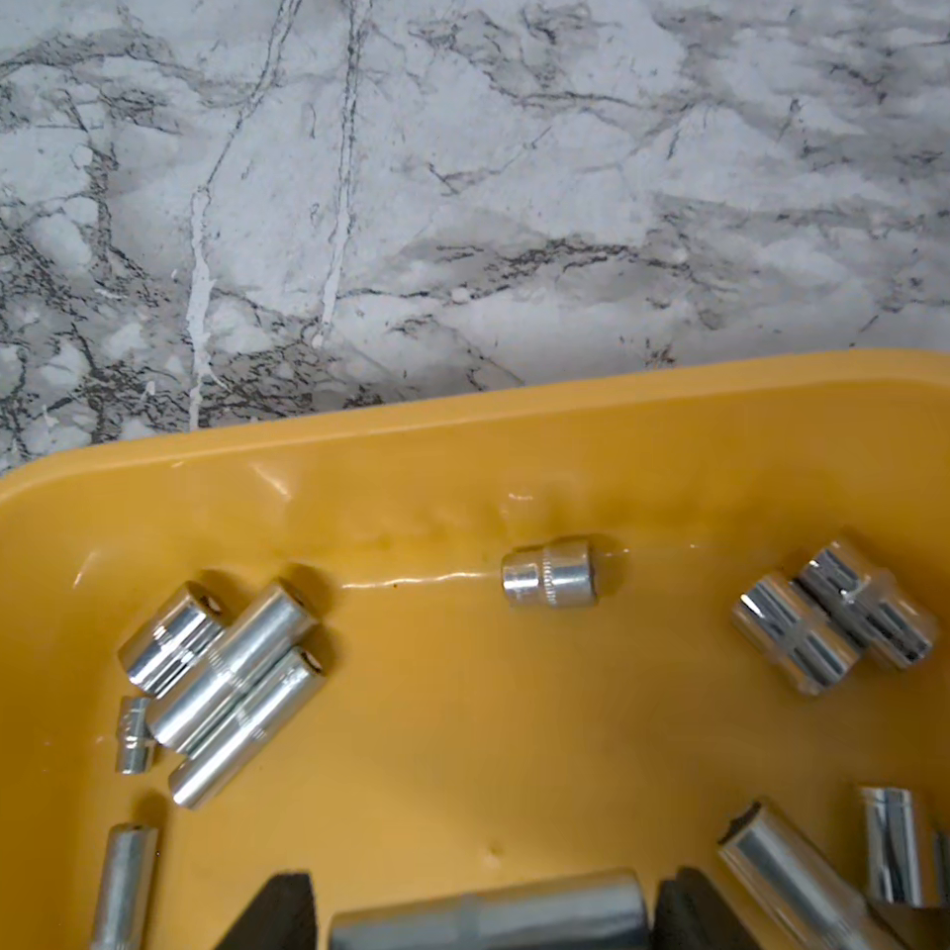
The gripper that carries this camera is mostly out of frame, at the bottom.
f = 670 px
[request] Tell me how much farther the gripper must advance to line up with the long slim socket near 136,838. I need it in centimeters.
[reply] Approx. 5.9 cm.
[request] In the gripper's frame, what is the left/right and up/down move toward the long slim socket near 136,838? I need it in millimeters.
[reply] Left: 92 mm and down: 53 mm.
